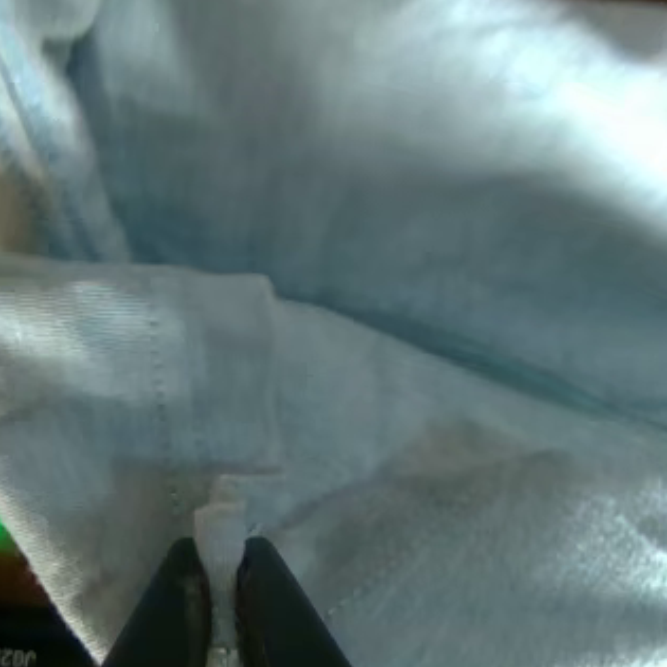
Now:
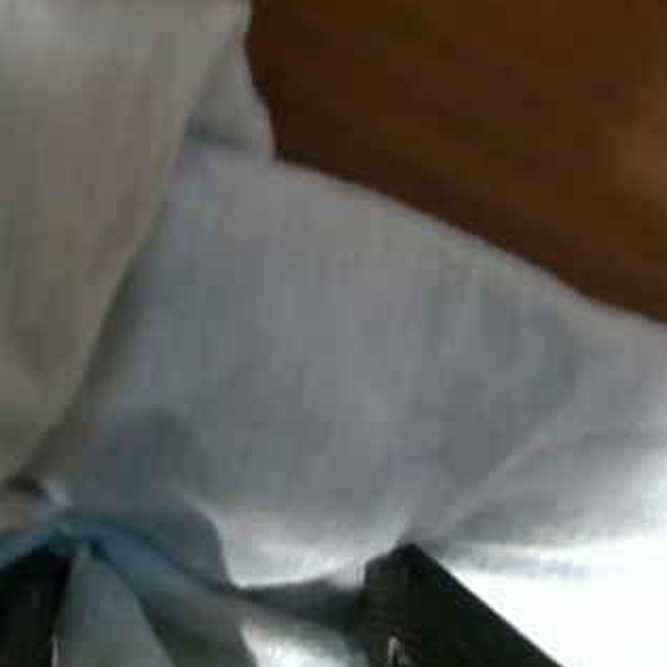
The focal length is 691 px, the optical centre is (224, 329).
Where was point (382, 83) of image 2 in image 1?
out of view
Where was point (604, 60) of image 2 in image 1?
out of view
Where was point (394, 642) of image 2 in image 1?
on the gripper
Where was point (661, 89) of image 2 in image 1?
out of view
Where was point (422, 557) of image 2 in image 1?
on the gripper
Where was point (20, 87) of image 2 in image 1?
out of view
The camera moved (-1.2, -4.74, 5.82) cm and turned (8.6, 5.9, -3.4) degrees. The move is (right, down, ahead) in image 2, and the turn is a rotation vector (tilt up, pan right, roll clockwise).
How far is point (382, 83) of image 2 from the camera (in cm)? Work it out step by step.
In image 1: out of view, so can't triangulate
Estimated depth ≈ 7.6 cm
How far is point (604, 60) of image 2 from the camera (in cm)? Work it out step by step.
In image 1: out of view, so can't triangulate
Estimated depth ≈ 7.8 cm
